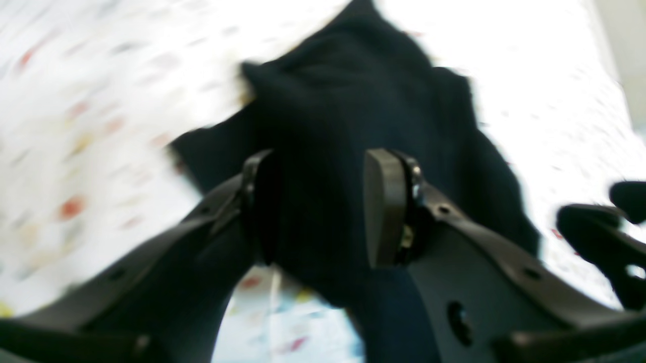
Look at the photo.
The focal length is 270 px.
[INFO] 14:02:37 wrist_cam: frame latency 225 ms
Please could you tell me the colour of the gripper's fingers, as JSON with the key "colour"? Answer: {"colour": "black"}
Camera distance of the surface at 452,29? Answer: 13.6 inches.
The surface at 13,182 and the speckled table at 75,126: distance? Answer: About 1.7 inches apart.
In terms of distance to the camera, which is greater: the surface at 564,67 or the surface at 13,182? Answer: The surface at 564,67 is deeper.
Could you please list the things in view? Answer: Dark cloth, black gripper fingers, speckled surface
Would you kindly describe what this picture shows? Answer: A black gripper is held over a crumpled dark cloth lying on a white surface with colourful speckles.
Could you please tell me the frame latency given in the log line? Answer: 225 ms
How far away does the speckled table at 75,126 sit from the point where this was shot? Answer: I'd say 6.7 inches.
